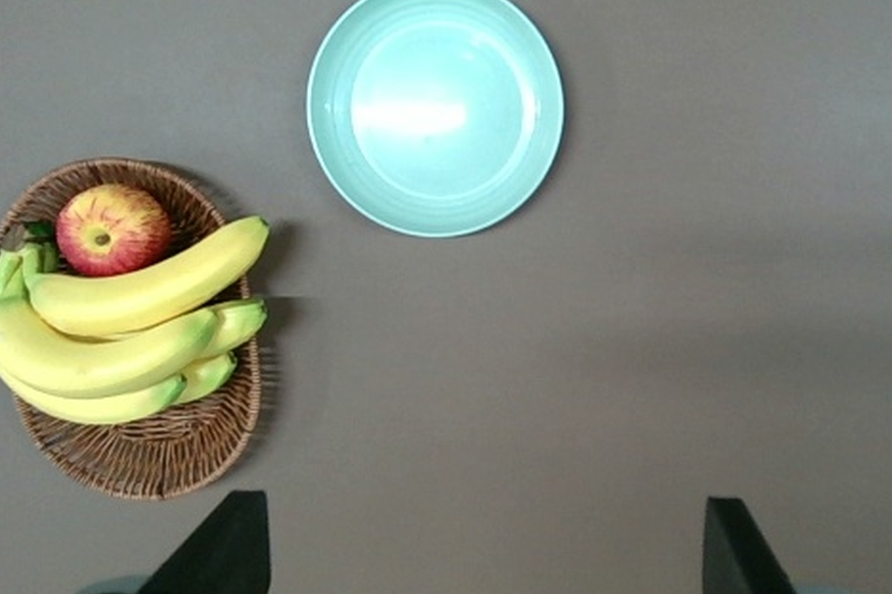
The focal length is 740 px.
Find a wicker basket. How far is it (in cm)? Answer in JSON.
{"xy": [167, 455], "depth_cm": 62.1}
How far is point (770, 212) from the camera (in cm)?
60.3
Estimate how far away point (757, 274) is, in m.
0.610
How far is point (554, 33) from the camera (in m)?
0.587
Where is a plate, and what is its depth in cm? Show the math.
Pixel: (434, 79)
Edges: (308, 106), (562, 106)
Span in pixels = 562 - 308 = 254 px
Actual span: about 19.8 cm
Depth = focal length * actual span / span in pixels = 740 * 19.8 / 254 = 57.7 cm
